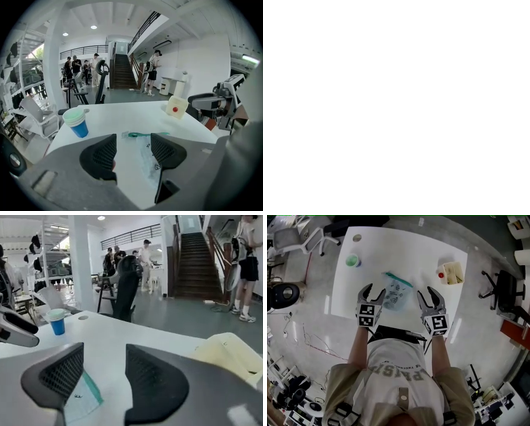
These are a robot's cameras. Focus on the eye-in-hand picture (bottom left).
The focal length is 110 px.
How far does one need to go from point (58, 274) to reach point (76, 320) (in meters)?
1.311

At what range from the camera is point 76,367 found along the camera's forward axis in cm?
9.9

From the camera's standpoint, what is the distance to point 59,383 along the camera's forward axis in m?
0.073

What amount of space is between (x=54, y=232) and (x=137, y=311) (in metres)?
2.110

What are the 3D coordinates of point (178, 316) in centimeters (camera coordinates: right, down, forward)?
(79.8, -4.2, 179.7)

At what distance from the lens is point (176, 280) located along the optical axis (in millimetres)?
2833

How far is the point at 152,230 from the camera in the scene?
4293mm

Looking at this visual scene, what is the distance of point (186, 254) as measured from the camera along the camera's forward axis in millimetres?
3449

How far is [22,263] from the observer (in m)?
2.649

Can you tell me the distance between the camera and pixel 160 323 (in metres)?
1.651

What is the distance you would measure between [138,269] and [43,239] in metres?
1.444

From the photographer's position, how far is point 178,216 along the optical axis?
3731 millimetres

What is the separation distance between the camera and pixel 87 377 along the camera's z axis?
8.90 inches

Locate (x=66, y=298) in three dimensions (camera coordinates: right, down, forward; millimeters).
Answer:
(-1089, -323, 1527)

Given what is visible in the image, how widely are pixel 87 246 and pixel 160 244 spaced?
15.701 ft

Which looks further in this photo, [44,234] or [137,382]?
[44,234]

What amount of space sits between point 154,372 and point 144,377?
16 mm

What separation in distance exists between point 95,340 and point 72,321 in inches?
8.80

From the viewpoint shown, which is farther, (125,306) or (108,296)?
(108,296)

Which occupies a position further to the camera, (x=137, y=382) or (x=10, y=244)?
(x=10, y=244)

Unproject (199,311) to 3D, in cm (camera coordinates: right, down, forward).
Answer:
(126.4, -10.6, 190.6)

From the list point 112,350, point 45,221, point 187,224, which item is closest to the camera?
point 112,350

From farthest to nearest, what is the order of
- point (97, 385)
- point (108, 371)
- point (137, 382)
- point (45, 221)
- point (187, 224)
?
point (187, 224)
point (45, 221)
point (108, 371)
point (97, 385)
point (137, 382)
